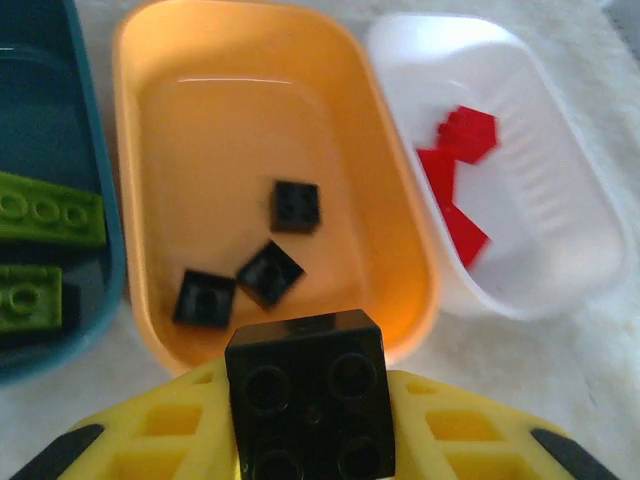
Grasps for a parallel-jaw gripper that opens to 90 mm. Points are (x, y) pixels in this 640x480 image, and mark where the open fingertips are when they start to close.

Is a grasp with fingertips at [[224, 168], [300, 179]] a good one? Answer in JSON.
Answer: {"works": false, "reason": "misses"}

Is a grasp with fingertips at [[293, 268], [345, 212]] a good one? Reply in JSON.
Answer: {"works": false, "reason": "slips"}

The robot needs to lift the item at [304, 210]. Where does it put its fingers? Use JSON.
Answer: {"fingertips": [[252, 207], [328, 216]]}

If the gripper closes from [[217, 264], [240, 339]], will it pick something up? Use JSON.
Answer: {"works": true}

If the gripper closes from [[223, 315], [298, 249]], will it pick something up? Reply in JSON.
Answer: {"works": false, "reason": "finger_hits_object"}

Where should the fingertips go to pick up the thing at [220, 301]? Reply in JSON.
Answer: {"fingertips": [[226, 266], [252, 325]]}

